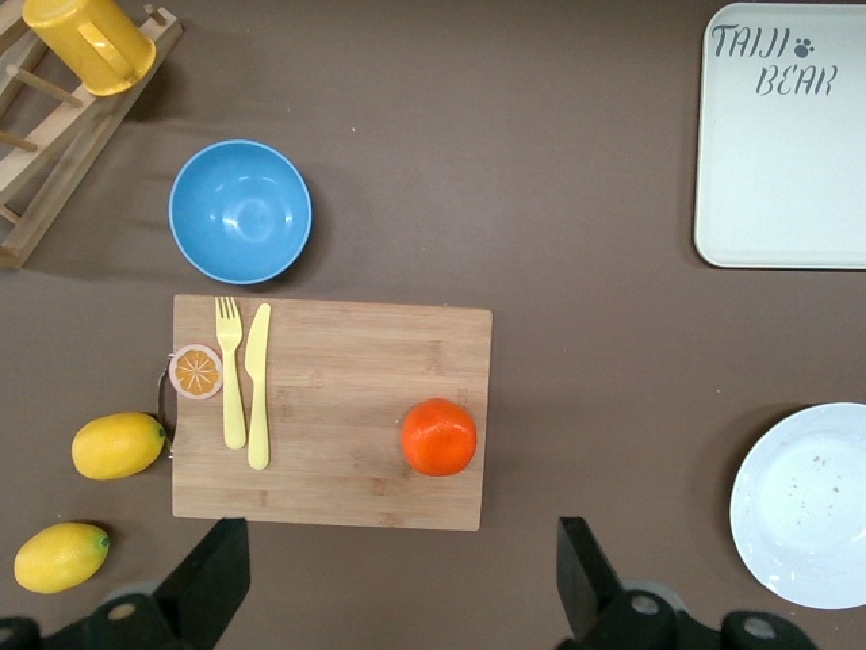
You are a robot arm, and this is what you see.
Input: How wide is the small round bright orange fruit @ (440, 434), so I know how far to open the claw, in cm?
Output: approx. 7.2 cm
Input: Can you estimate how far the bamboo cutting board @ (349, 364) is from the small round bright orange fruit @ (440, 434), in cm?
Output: approx. 12.7 cm
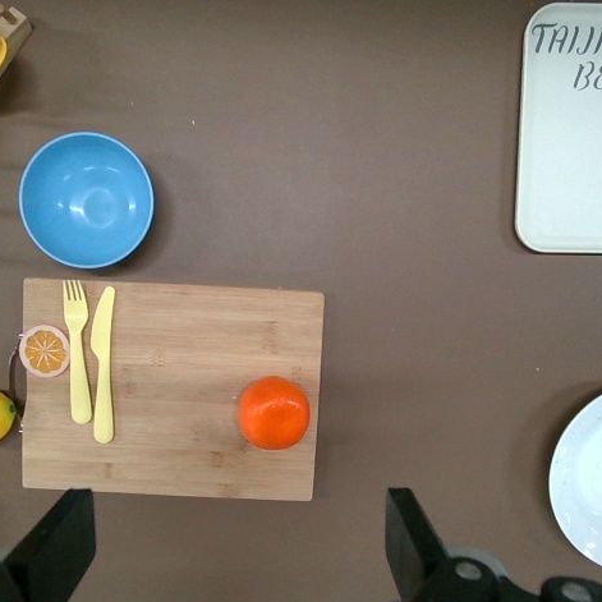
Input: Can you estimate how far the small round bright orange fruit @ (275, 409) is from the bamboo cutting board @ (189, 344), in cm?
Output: approx. 12.7 cm
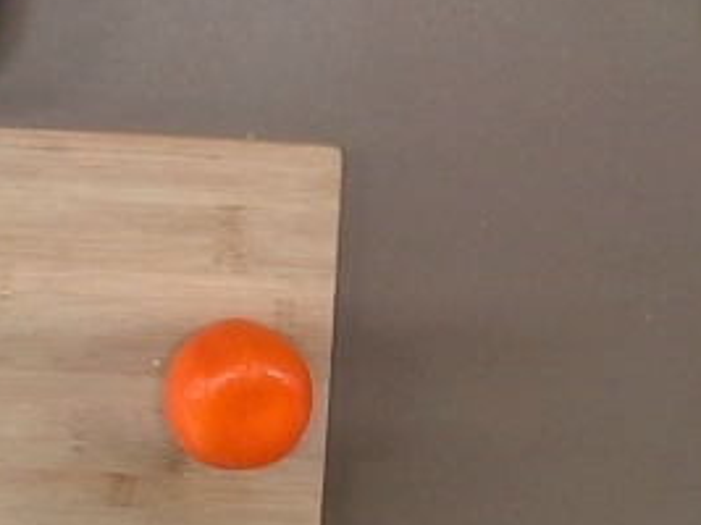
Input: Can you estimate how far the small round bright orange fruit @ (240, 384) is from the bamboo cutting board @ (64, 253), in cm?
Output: approx. 12.6 cm
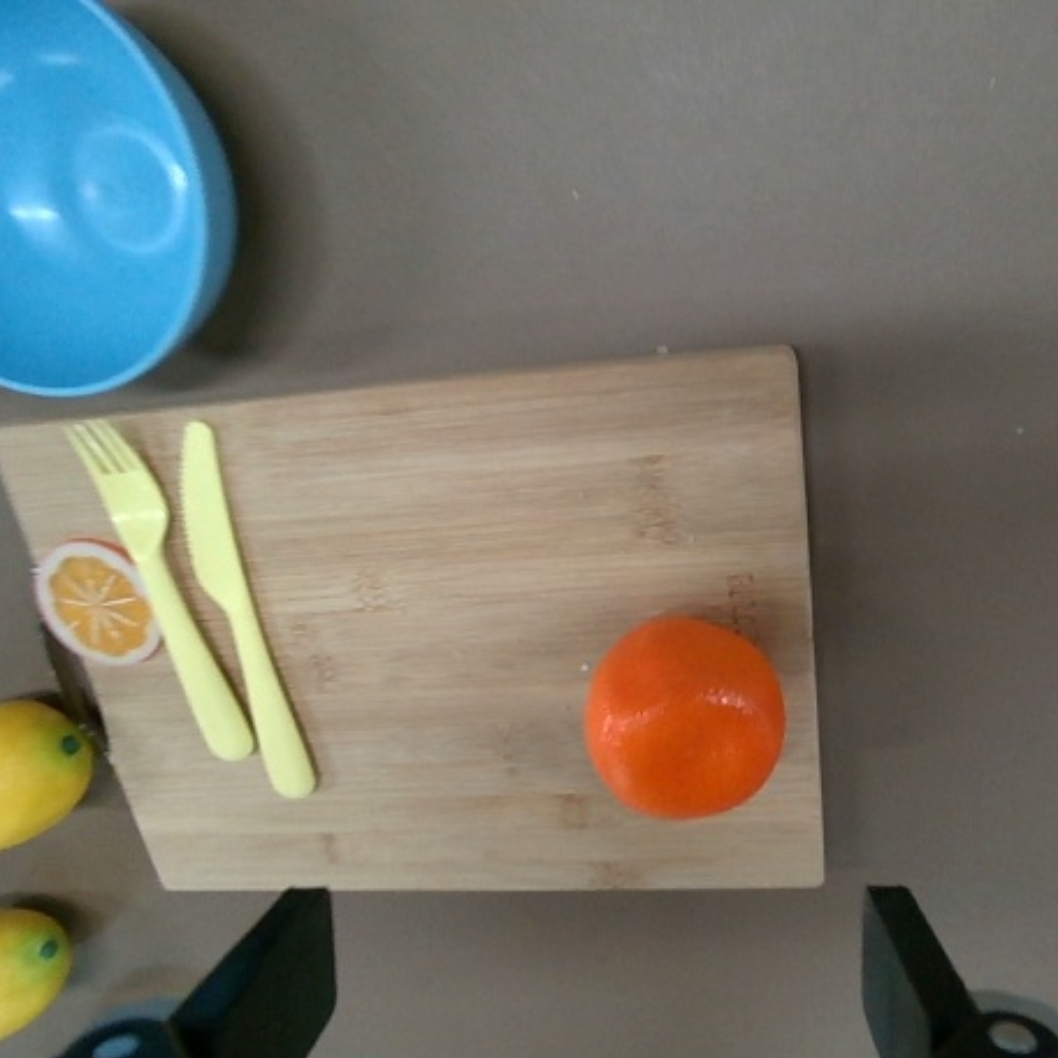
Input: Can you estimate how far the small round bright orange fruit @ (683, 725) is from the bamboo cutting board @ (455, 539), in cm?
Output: approx. 12.3 cm
